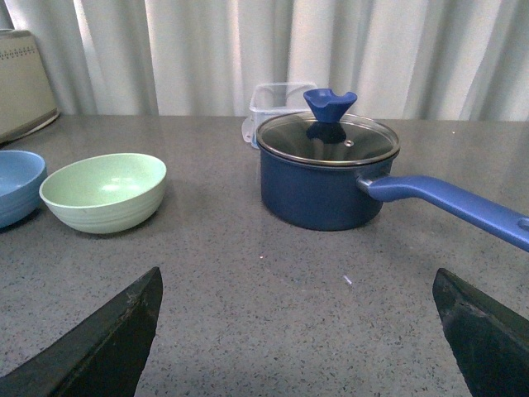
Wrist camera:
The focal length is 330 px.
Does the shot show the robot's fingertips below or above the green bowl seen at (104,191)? Below.
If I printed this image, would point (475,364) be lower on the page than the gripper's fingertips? Yes.
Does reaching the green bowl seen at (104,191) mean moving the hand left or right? Left.
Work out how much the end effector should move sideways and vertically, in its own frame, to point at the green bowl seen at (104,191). Left 22.1 centimeters and down 13.5 centimeters.
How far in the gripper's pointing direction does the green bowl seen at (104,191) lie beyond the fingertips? 30.6 centimeters.
